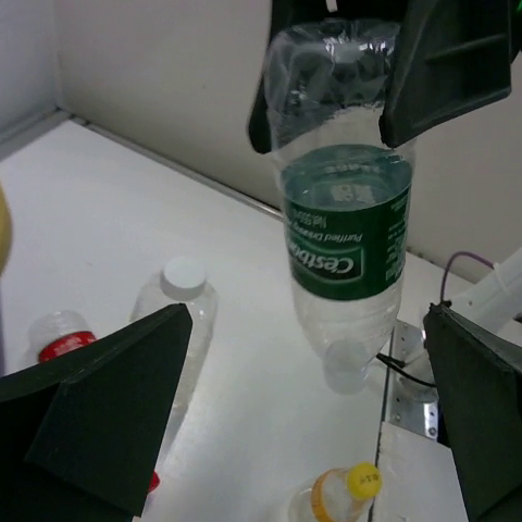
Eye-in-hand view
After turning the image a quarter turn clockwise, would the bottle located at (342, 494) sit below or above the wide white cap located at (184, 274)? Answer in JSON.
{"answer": "below"}
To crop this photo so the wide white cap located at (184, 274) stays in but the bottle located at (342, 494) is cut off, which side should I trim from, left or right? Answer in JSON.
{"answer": "right"}
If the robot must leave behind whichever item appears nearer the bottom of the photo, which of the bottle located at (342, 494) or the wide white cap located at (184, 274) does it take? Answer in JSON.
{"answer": "the wide white cap"}
